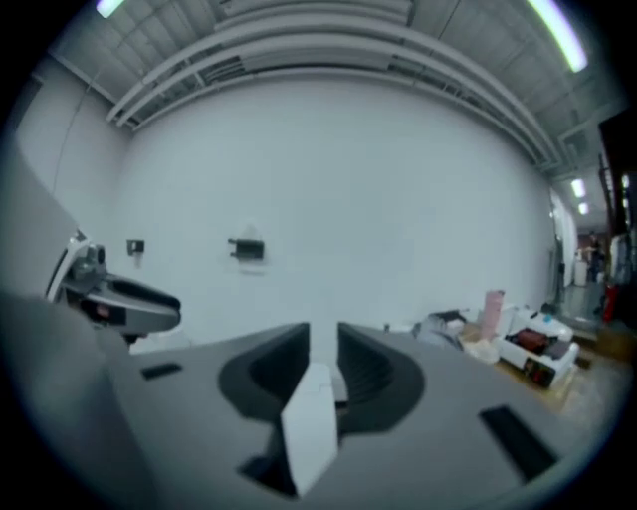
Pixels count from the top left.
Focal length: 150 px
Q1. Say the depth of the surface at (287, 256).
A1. 80.0 cm

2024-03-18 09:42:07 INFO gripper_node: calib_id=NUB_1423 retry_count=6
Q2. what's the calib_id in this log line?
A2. it's NUB_1423

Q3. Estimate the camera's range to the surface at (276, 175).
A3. 81.4 cm

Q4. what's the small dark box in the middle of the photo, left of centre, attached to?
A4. the pale wall

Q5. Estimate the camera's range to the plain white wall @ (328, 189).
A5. 81.5 cm

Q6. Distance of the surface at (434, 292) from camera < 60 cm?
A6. nope

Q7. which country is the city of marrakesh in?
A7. morocco

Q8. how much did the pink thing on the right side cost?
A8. i can't tell its price from a photo.

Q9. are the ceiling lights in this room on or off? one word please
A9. on

